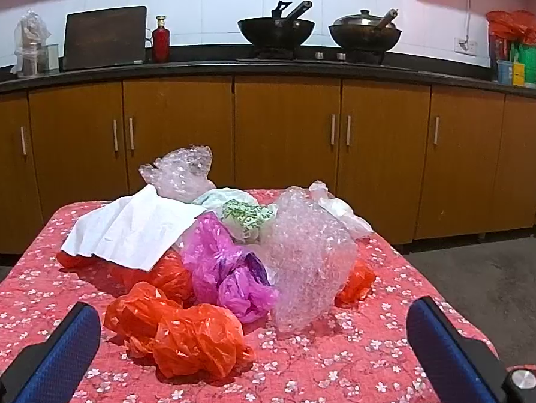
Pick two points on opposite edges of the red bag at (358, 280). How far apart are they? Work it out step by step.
Real size ≈ 5.2 cm
Edge pixels: (344, 307), (367, 265)
Apparent size = √((367 − 344)² + (307 − 265)²) = 48 px
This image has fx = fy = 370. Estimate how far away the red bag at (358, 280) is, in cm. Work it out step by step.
Distance from the camera = focal length × real size ÷ apparent size = 370 × 5.2 ÷ 48 = 40.1 cm
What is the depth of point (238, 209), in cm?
41.0
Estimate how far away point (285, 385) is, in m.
0.278
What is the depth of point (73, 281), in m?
0.416
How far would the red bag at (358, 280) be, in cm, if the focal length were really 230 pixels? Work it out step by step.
Distance from the camera = focal length × real size ÷ apparent size = 230 × 5.2 ÷ 48 = 24.9 cm
